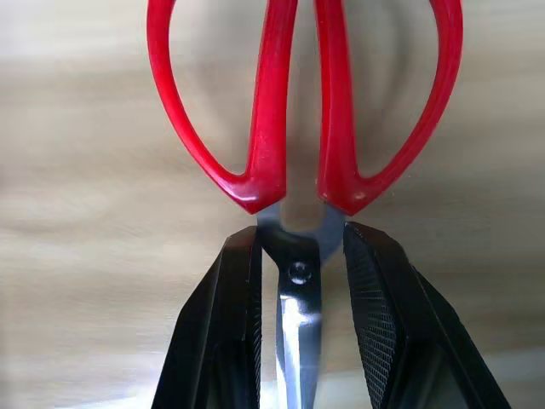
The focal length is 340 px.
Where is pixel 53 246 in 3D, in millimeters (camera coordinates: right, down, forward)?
(-84, 16, 128)

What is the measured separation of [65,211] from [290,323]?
0.10 m

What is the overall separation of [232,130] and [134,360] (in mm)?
92

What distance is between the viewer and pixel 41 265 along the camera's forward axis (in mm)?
127

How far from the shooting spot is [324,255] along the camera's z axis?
0.10 meters

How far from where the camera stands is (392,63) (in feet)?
0.44

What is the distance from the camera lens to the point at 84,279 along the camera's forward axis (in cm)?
12.6

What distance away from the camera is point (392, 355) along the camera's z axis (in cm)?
6.2

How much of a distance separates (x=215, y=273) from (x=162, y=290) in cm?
6.0

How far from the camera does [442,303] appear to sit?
65 millimetres

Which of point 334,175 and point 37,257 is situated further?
point 37,257

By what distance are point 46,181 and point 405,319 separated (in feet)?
0.45

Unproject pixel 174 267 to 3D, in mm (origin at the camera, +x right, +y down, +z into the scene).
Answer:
(-36, 23, 125)

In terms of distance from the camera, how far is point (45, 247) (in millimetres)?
128

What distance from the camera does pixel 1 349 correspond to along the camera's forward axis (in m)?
0.12

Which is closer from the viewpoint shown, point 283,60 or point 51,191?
point 283,60

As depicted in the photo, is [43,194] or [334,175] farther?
[43,194]

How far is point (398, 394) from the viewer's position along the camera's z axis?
0.210 ft

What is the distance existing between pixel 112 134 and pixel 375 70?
107 millimetres

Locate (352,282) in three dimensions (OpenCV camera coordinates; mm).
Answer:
(22, 21, 93)

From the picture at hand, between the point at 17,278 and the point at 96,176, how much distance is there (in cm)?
4.8
